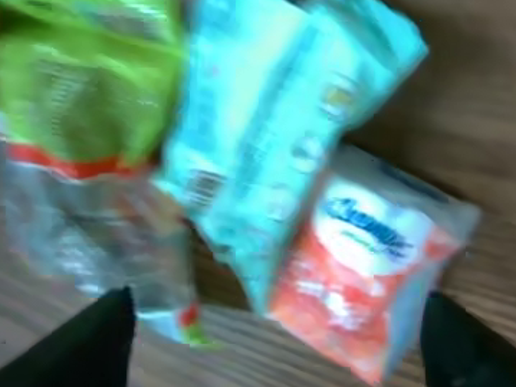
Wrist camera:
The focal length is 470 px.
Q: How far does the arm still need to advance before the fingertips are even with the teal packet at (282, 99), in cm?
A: 6.0 centimetres ahead.
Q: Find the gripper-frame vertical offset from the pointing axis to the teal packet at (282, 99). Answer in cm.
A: The TCP, moving up or down in gripper coordinates to center on the teal packet at (282, 99), needs to go 2.5 centimetres up.
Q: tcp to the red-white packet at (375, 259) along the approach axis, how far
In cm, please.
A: Estimated 4.5 centimetres.
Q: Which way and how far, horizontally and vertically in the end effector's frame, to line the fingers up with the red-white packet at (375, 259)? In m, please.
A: Move the gripper 0.031 metres to the right and 0.023 metres down.
